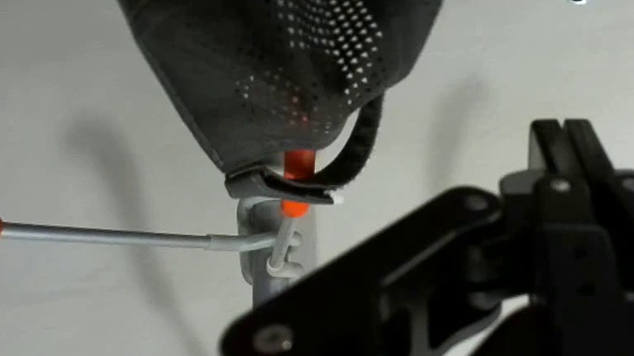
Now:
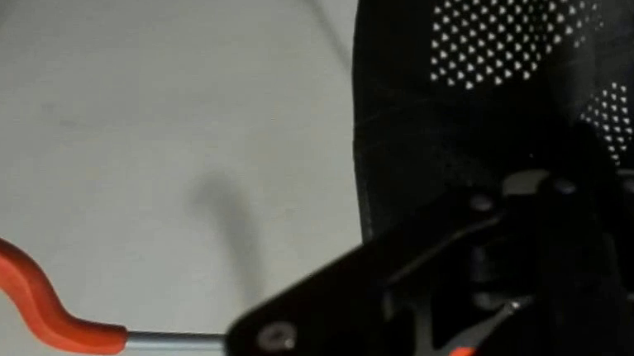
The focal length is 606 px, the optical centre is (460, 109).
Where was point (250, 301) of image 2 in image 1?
[133, 234]
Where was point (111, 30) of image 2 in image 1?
out of view
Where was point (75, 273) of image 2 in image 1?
out of view
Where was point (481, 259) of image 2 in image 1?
on the gripper
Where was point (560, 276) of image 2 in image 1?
on the gripper
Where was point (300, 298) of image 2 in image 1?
on the gripper
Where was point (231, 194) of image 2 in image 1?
[108, 136]
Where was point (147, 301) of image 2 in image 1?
[25, 243]
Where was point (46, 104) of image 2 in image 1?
out of view
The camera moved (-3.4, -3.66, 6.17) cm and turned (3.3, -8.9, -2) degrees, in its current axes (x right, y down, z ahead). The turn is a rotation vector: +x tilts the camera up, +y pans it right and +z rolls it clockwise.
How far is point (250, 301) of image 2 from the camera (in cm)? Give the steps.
Same point in image 1: (133, 234)
Lens distortion: small
Without the rotation = (133, 234) rotated by (-3.3, 8.9, 2) degrees = (238, 252)
Shift in y = 252 − 301 = -49 px
Pixels from centre = 252 − 109 = 143 px
Depth = (focal length × move down − pixels from centre × move ahead) ÷ shift = (606 × (-3.66) − 143 × 6.17) ÷ (-49) = (-2217.96 − 882.31) ÷ (-49) = -3100.27 ÷ (-49) = 63.3 cm
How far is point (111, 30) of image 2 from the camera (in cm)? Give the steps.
Same point in image 1: out of view, so can't triangulate
Depth by eye ≈ 87.4 cm
